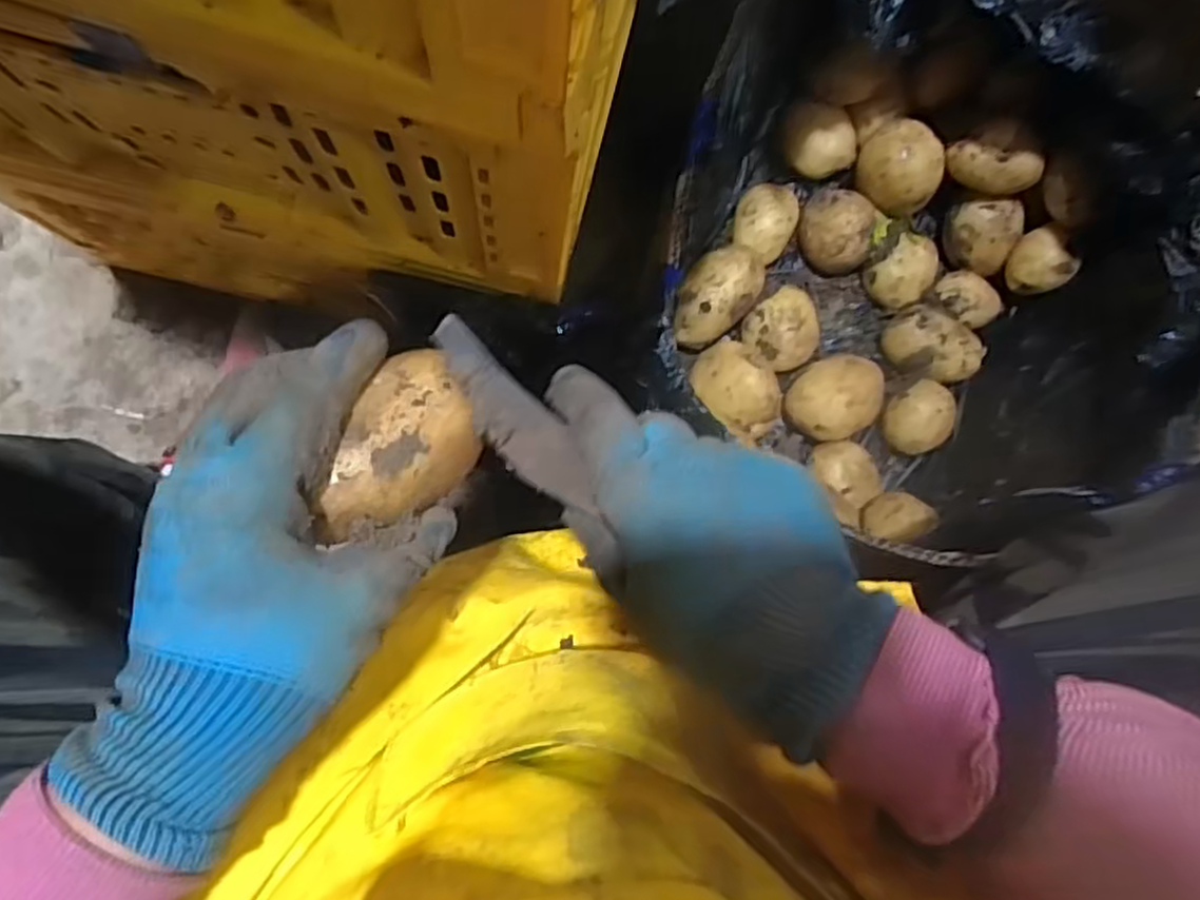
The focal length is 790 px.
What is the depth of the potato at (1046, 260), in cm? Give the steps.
Edge pixels: (1008, 289), (1064, 243)
True size ≈ 6.7 cm
Apparent size = sqrt((1064 - 1008)^2 + (289 - 243)^2) = 72 px
Depth = focal length * true size / apparent size = 790 * 6.7 / 72 = 73.5 cm
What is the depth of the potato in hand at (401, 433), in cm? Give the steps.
Edge pixels: (400, 353), (400, 522)
True size ≈ 6.2 cm
Apparent size = 522 - 353 = 169 px
Depth = focal length * true size / apparent size = 790 * 6.2 / 169 = 29.0 cm
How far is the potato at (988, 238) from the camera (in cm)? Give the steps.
Edge pixels: (941, 233), (1023, 233)
True size ≈ 7.7 cm
Apparent size = 1023 - 941 = 82 px
Depth = focal length * true size / apparent size = 790 * 7.7 / 82 = 74.2 cm
